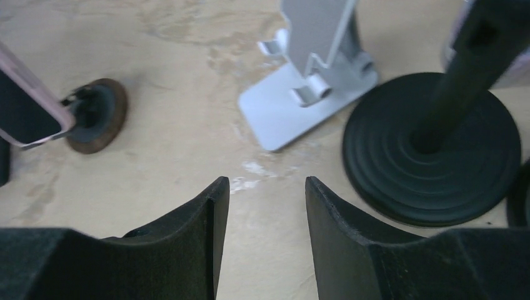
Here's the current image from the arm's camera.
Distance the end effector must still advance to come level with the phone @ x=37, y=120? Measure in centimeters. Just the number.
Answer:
9.3
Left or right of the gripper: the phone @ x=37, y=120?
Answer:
left
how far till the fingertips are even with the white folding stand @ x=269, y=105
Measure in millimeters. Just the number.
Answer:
101
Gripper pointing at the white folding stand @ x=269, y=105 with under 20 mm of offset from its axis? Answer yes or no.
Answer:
No.
